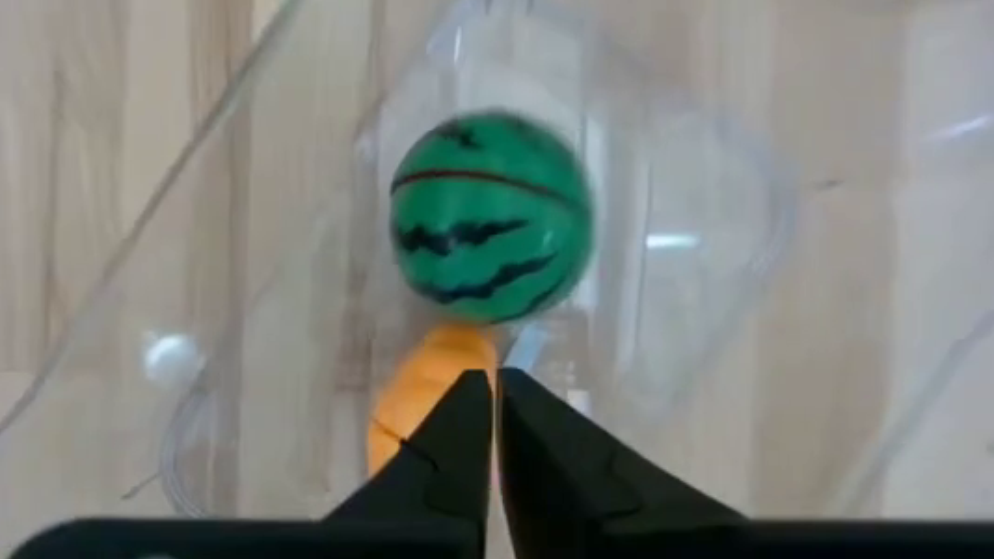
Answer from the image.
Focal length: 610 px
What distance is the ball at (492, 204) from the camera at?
15.1 cm

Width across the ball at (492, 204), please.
5.3 cm

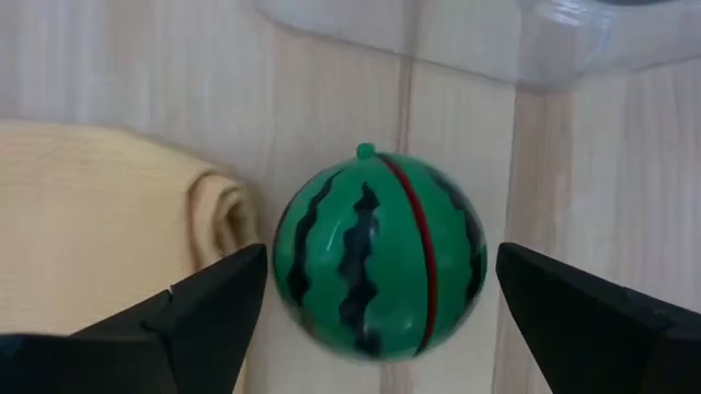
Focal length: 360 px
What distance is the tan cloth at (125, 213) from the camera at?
11.7 cm

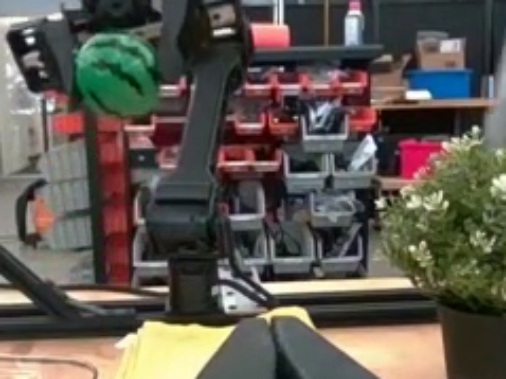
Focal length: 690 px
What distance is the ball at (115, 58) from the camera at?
45.1 cm

